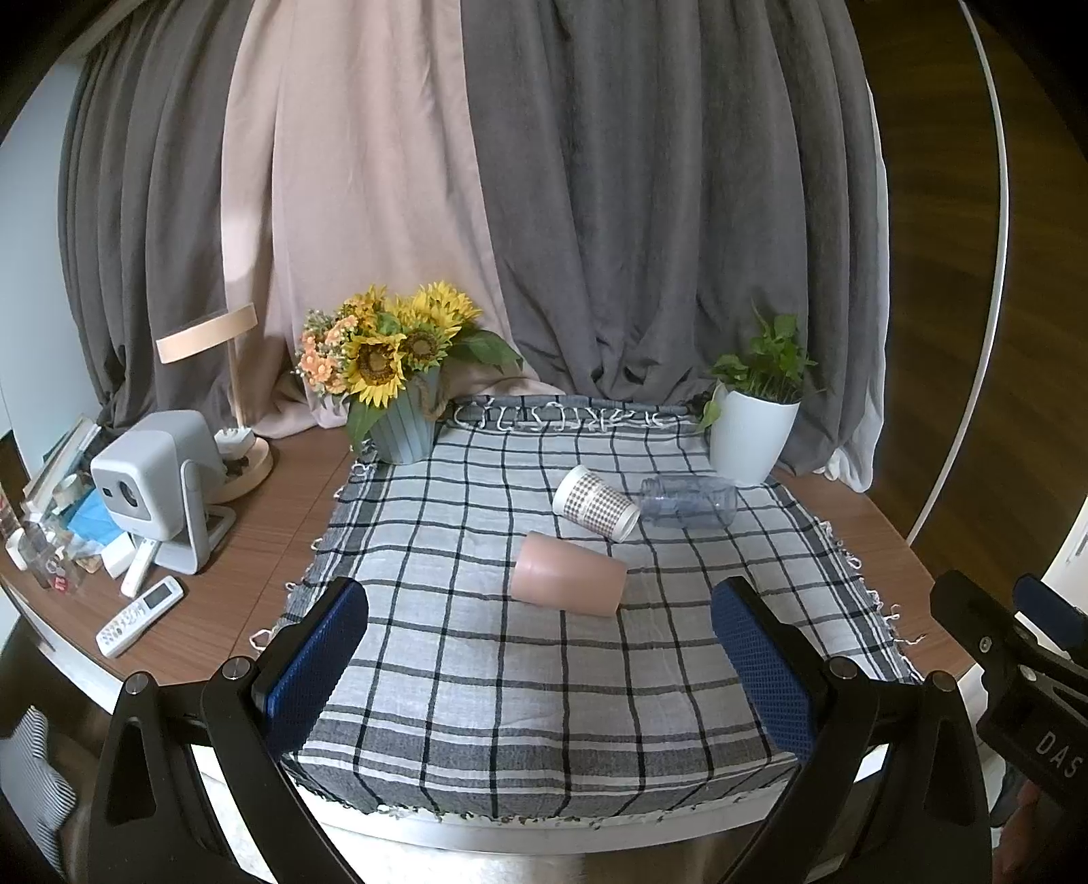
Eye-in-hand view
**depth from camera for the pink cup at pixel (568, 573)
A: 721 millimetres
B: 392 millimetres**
B

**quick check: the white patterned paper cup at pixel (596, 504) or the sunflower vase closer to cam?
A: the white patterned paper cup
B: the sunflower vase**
A

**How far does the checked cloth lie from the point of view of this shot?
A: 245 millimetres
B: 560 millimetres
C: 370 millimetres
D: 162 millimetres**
C

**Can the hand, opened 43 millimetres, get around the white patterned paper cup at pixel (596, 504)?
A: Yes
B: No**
B

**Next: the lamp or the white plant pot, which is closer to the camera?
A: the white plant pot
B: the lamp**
B

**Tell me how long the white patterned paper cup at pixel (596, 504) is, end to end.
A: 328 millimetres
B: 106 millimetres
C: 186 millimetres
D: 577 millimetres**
B

